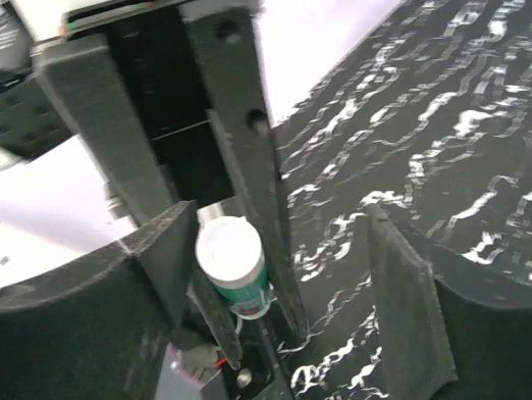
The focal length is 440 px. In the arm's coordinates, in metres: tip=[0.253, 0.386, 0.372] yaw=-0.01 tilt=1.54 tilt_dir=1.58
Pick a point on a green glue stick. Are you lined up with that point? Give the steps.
Green glue stick: pixel (230, 259)
Spot straight below the gripper: (529, 381)
Error right in the picture ≈ -0.010 m
Error up in the picture ≈ -0.018 m (measured in the arm's xy plane; from this camera angle, the point appears above the landing spot)
Picture right, in the arm's axes = (cos(yaw), sin(yaw)) = (cos(-0.01), sin(-0.01)) = (1.000, -0.010)
Picture up, in the arm's axes = (-sin(yaw), cos(yaw)) = (0.010, 1.000)
Move = error right · picture right + error up · picture up = -0.010 · (1.000, -0.010) + (-0.018) · (0.010, 1.000) = (-0.010, -0.018) m
New position = tip + move = (0.253, 0.386) + (-0.010, -0.018) = (0.243, 0.368) m
Length of the move = √((-0.010)² + (-0.018)²) = 0.021 m
Lined up (within 0.02 m)? 0.021 ≥ 0.02, so no
